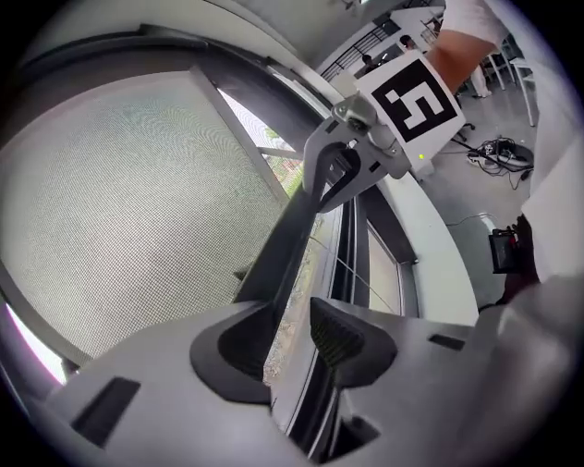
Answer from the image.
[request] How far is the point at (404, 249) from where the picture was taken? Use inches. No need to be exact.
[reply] around 25 inches
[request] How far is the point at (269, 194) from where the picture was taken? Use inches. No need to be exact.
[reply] around 23 inches
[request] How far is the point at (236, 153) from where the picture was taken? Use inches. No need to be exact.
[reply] around 18 inches
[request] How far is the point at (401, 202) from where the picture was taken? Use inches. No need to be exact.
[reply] around 41 inches
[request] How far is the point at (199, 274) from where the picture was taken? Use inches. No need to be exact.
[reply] around 12 inches
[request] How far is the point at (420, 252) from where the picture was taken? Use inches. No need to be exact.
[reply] around 26 inches
